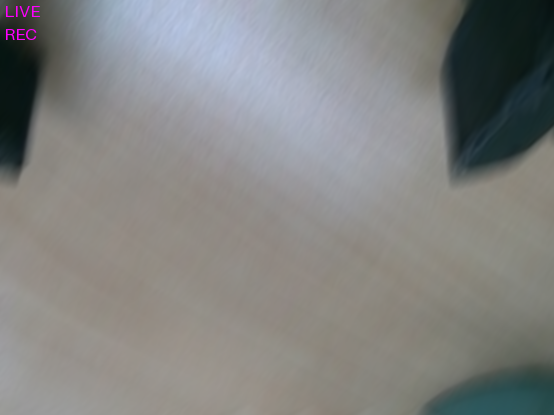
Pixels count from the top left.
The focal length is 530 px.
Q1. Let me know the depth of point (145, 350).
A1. 14 cm

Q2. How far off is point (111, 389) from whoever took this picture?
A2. 15 cm

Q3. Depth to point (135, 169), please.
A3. 11 cm

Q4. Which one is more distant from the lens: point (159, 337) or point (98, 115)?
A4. point (159, 337)

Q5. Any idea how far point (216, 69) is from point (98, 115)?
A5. 3 cm

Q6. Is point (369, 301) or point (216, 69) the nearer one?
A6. point (216, 69)

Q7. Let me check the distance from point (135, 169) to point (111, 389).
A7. 7 cm

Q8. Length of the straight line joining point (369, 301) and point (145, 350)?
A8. 6 cm

